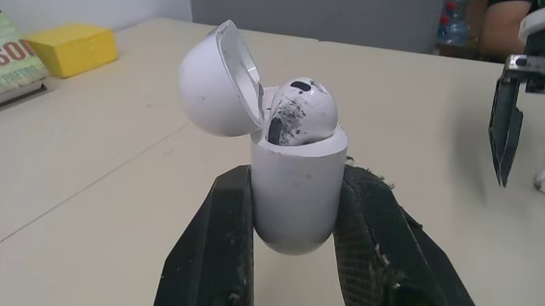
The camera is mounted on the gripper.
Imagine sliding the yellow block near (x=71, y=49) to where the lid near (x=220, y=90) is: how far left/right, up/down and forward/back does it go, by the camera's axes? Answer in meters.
0.263 to the right, 0.127 down and 0.461 back
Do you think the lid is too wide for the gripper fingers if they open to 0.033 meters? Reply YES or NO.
NO
